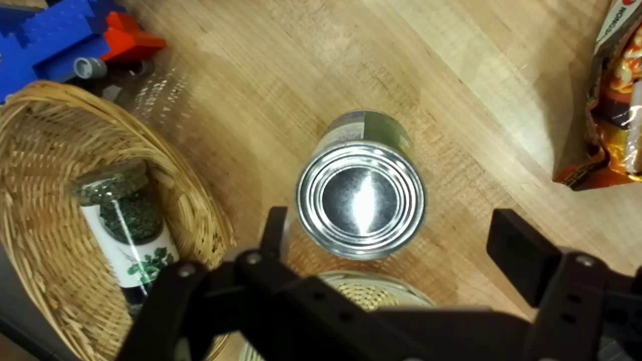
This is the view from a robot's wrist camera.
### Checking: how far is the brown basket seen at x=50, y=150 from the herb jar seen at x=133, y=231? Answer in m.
0.080

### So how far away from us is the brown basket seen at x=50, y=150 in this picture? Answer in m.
0.252

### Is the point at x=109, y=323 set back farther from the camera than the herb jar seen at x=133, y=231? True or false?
true

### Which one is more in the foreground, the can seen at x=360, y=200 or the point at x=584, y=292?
point at x=584, y=292

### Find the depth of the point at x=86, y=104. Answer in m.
0.192

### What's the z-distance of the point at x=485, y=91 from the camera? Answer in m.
0.226

